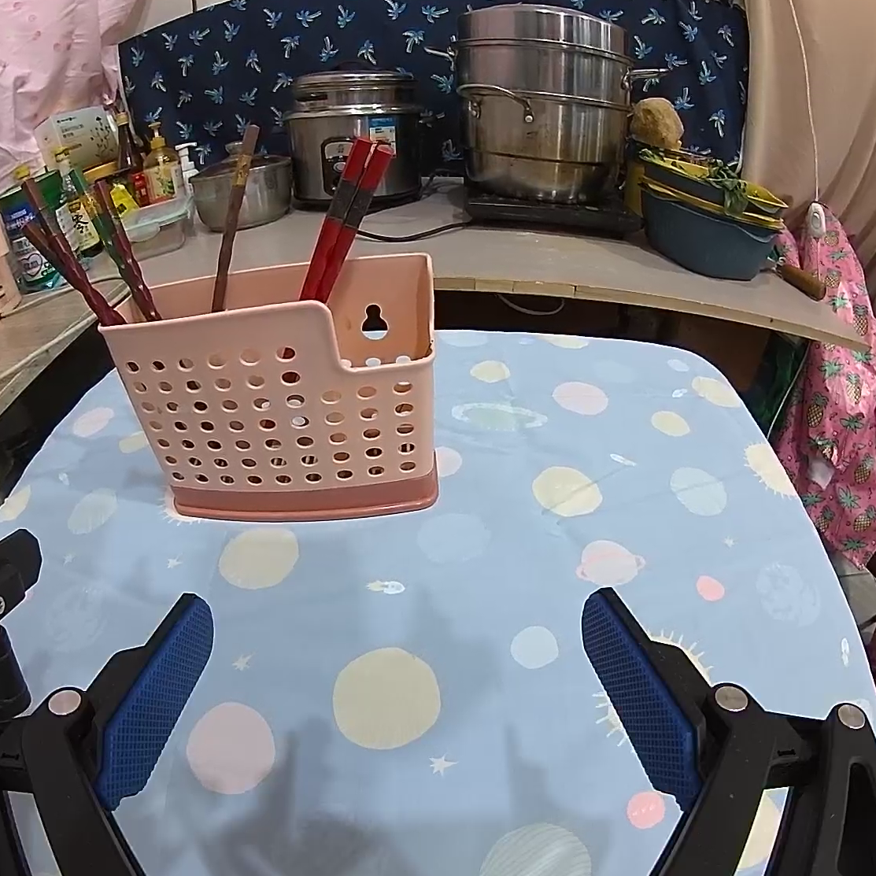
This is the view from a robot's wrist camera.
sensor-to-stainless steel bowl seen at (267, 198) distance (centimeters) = 72.3
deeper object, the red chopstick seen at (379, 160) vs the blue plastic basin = blue plastic basin
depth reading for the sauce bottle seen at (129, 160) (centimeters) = 78.6
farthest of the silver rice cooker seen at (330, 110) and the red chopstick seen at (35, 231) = silver rice cooker
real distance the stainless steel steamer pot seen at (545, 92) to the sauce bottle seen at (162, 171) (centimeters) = 75.9
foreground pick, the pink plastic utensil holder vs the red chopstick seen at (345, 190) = red chopstick
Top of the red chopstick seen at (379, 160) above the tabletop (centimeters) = 21.0
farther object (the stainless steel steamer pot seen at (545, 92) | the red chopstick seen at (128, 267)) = stainless steel steamer pot
